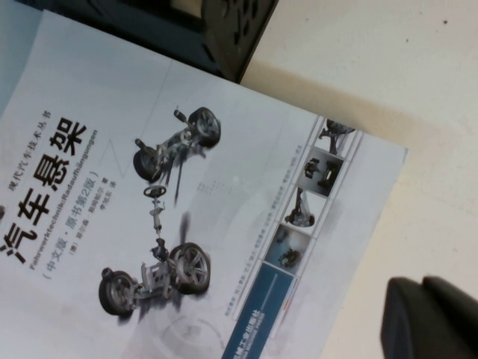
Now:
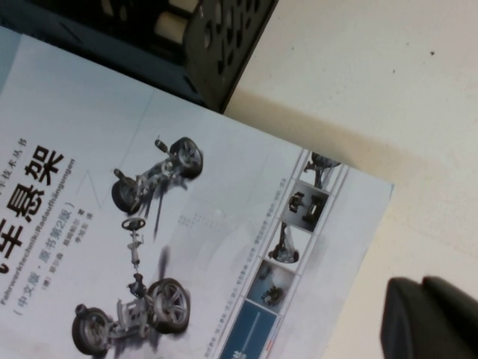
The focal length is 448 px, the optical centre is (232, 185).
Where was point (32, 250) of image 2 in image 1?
[59, 217]
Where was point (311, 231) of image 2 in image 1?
[326, 196]
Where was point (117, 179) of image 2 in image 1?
[138, 148]
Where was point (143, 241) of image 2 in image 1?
[164, 208]
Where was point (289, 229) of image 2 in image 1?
[305, 194]
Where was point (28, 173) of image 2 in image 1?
[52, 144]
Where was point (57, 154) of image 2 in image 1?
[80, 125]
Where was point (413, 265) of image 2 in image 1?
[426, 228]
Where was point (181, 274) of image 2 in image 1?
[201, 238]
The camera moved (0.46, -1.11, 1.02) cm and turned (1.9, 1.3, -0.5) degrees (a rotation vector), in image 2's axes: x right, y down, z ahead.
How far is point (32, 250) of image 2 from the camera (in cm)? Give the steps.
Match in image 1: (59, 217)
Lens distortion: small
With the camera's turn undone = (59, 217) rotated by (-1.9, -1.3, 0.5) degrees = (46, 231)
Parallax in y = 231 - 250 = -19 px
Pixels from centre = 231 - 185 = 46 px
Depth = (focal length × move down - pixels from centre × move ahead) / parallax = (448 × (-1.11) - 46 × 1.02) / (-19) = (-497.28 - 46.92) / (-19) = -544.2 / (-19) = 28.6 cm
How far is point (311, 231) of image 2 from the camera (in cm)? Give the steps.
Match in image 1: (326, 196)
Lens distortion: small
With the camera's turn undone = (326, 196) rotated by (-1.9, -1.3, 0.5) degrees = (315, 212)
Parallax in y = 212 - 231 = -19 px
Pixels from centre = 212 - 185 = 27 px
Depth = (focal length × move down - pixels from centre × move ahead) / parallax = (448 × (-1.11) - 27 × 1.02) / (-19) = (-497.28 - 27.54) / (-19) = -524.82 / (-19) = 27.6 cm
